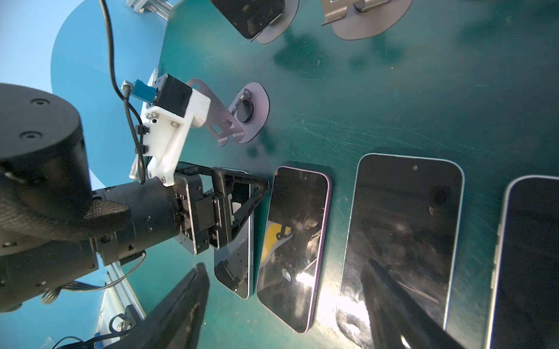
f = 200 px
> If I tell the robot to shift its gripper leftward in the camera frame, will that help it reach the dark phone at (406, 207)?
no
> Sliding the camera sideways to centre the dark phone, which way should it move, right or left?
right
